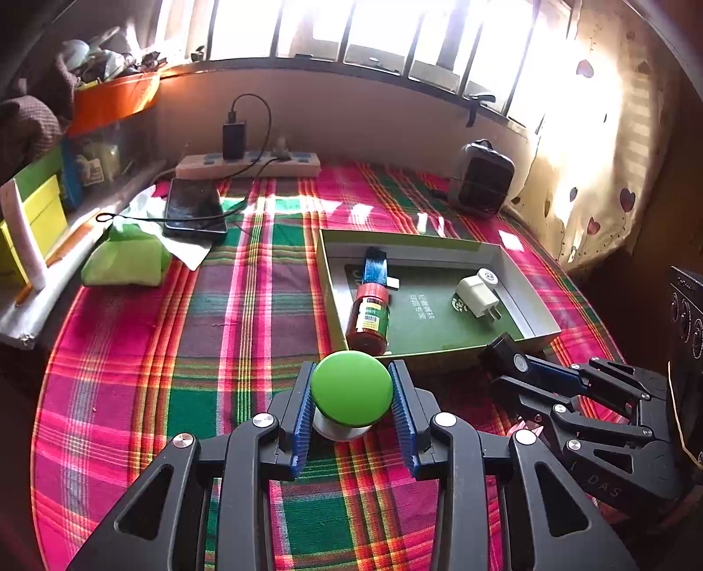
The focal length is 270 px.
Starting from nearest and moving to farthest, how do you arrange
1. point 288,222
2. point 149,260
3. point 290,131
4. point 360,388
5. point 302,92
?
point 360,388, point 149,260, point 288,222, point 302,92, point 290,131

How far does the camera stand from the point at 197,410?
0.493 ft

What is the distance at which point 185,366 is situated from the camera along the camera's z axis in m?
0.169

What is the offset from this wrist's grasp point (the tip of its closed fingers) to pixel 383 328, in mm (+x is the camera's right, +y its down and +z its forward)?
(23, -14, 60)

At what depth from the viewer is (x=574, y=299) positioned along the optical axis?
1.152 ft

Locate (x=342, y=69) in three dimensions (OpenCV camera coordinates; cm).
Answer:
(-1.6, -45.8, 39.8)

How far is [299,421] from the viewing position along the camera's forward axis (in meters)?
0.081

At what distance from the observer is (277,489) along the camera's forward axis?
0.129 metres

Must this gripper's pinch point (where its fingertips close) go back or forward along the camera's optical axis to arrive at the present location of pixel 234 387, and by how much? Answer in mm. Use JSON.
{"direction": "forward", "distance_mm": 39}

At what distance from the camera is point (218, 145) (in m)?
0.457

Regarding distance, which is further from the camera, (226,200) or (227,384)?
(226,200)

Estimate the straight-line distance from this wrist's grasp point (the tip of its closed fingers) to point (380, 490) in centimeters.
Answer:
8.9

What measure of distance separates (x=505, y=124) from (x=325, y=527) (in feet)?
2.627

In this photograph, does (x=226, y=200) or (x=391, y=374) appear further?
(x=226, y=200)

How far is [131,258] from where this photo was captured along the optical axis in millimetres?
179

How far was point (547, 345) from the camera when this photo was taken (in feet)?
0.849

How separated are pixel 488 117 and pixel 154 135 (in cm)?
77.5

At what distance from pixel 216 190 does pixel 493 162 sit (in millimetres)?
457

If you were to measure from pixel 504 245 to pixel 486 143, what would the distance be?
21.3 centimetres

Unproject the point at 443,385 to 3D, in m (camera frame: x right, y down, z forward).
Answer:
(0.075, 0.070, 0.202)

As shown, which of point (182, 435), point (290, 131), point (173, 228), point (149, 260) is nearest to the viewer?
point (182, 435)

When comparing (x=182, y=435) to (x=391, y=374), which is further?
(x=391, y=374)

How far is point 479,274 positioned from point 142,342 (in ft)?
1.138

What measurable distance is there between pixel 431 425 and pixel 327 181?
43.7 centimetres

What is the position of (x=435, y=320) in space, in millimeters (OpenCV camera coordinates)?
(81, 21, 249)

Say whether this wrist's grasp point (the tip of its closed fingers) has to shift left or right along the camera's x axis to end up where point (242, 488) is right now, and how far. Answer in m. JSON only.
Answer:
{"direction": "left", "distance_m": 0.026}

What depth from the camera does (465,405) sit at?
0.633ft
